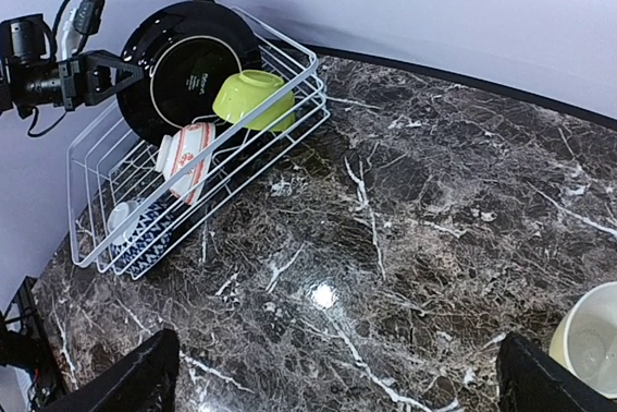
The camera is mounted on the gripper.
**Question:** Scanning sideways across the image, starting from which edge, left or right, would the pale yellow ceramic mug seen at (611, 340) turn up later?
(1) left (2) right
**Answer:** 1

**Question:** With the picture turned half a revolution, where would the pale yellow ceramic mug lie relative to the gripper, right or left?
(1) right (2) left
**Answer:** 2

